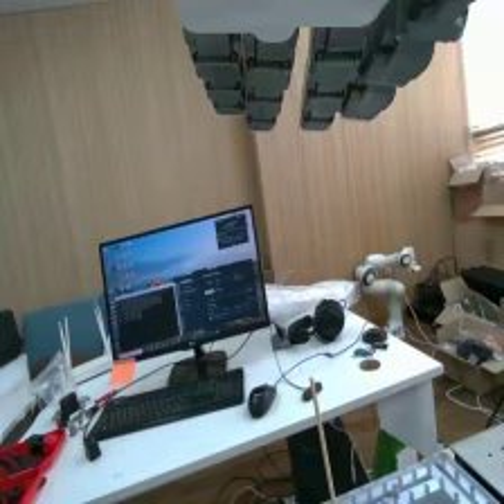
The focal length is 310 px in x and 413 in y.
the white desk near (343, 376) distance from viewpoint - 873 millimeters
est. length of the monitor near (187, 282) - 541 millimeters
